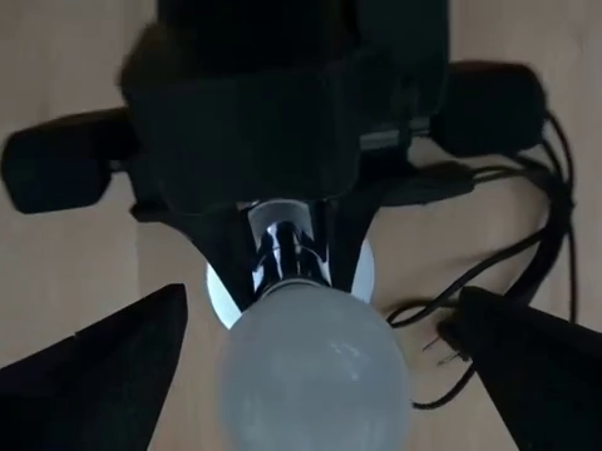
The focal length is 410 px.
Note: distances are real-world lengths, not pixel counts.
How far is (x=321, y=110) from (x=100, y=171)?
0.09 m

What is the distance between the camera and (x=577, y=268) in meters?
0.26

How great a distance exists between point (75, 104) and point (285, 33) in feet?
0.66

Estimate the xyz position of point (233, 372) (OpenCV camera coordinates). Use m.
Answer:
(-0.018, 0.039, 0.106)

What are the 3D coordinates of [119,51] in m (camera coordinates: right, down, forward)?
(-0.101, -0.097, 0.222)

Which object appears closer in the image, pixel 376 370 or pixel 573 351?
pixel 573 351

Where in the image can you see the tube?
(285, 251)

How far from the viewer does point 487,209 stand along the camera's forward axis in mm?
253

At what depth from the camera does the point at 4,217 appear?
23.6cm

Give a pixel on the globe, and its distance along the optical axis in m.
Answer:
[312,363], 0.102 m

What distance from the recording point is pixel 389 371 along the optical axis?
0.338 ft

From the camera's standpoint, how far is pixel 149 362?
0.08 meters

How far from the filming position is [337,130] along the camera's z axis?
7.7cm

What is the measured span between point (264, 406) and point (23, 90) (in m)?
0.23

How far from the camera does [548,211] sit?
0.839 ft

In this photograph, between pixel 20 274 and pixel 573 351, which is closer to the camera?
pixel 573 351

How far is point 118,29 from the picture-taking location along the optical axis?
8.68 inches

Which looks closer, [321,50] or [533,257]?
[321,50]

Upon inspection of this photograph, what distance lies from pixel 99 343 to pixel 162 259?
184 mm
